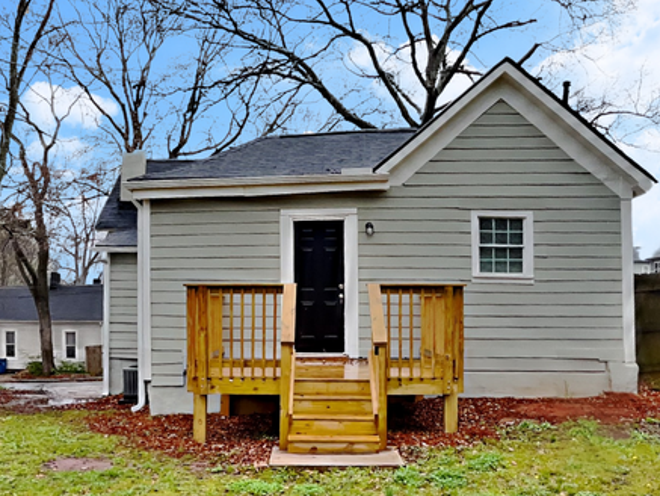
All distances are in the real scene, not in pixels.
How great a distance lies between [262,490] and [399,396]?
3.08m

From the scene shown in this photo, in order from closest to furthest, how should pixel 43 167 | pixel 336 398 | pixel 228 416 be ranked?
pixel 336 398
pixel 228 416
pixel 43 167

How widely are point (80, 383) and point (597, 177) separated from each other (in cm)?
1706

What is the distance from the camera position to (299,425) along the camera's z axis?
7708 millimetres

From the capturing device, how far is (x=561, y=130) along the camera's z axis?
10.5m

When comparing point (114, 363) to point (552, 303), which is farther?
point (114, 363)

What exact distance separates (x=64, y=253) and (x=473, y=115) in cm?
2612

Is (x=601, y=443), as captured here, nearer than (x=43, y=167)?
Yes

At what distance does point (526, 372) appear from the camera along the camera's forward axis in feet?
34.6

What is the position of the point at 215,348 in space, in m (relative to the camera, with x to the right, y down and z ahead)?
(-1.35, 1.18, 8.58)

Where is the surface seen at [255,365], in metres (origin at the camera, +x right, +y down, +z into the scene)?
(-0.87, 1.36, 8.58)

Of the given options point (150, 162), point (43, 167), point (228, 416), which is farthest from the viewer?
point (43, 167)

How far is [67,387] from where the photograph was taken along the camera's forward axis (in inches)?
782

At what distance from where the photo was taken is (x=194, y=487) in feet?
20.6

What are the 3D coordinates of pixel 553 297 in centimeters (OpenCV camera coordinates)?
(316, 69, 1055)

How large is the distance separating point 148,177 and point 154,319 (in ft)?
6.85

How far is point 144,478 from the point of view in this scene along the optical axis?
6.71 m

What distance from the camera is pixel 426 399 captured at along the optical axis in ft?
34.4

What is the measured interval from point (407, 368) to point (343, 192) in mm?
2931

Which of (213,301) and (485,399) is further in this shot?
(485,399)

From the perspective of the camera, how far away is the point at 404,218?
10509mm

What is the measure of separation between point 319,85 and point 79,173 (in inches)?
330

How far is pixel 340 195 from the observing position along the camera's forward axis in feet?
34.5
